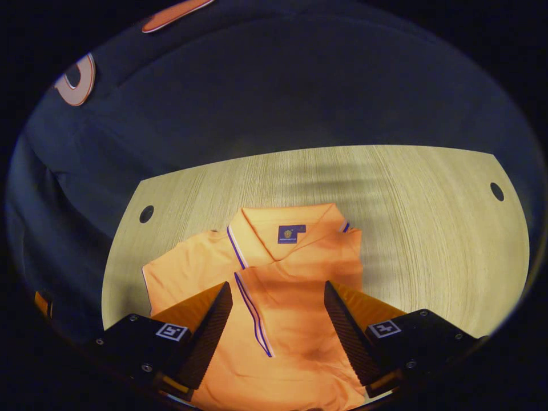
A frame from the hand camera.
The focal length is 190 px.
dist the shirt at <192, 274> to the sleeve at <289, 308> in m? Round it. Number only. 0.16
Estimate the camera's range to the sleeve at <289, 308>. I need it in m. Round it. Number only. 0.19
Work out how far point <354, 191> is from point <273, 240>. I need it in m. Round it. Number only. 0.16
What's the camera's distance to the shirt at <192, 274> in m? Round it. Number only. 0.25
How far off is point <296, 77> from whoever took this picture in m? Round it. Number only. 0.19
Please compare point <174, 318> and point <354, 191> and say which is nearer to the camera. point <174, 318>
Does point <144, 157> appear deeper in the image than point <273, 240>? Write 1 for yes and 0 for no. 1
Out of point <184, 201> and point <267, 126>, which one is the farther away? point <184, 201>
